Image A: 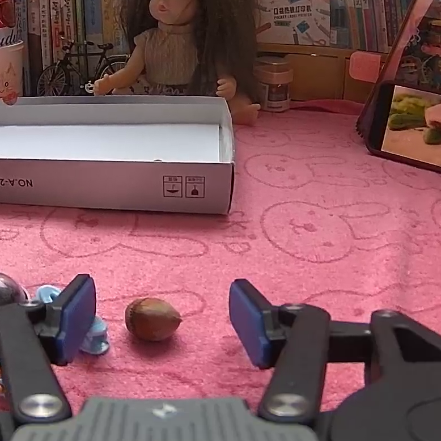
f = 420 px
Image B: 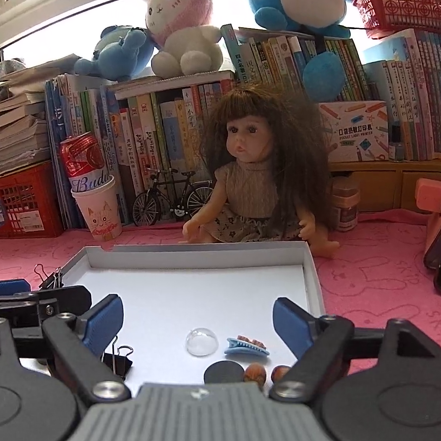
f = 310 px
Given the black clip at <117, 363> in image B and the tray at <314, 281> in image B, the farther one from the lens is the tray.
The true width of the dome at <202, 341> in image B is 3.1 cm.
